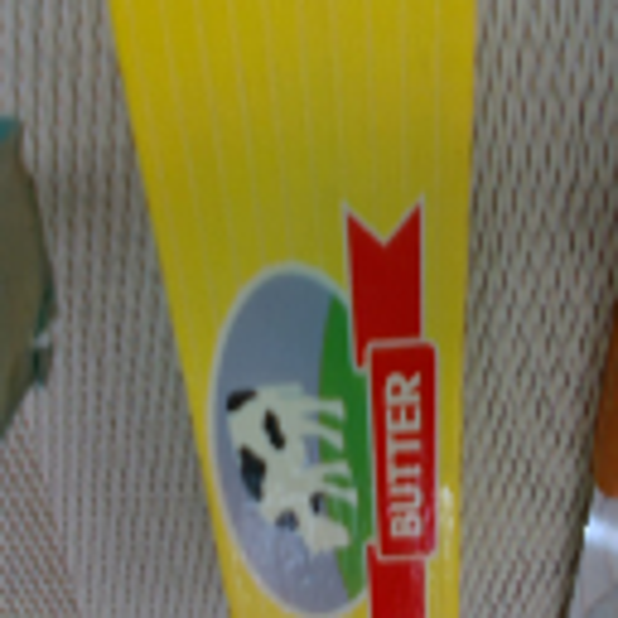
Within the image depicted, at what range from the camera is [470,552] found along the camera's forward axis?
113 millimetres

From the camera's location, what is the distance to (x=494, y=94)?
8.1cm

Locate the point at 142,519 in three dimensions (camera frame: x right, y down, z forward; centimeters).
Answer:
(-3.0, 2.8, 10.7)

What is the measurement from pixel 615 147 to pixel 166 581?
0.095 meters

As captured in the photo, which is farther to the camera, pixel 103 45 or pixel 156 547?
pixel 156 547

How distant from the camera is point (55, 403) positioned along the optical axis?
0.097 meters

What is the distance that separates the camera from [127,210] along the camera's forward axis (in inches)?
3.40

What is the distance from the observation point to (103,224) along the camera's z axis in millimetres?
87

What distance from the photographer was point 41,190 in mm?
84

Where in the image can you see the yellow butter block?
[292, 292]

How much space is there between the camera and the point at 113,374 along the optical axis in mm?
96

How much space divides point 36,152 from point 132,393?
0.032 metres

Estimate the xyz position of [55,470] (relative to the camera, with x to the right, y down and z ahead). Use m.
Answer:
(-0.044, 0.020, 0.102)

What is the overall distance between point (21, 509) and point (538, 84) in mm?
99

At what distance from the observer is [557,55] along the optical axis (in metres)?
0.079

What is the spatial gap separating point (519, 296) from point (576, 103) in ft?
0.075
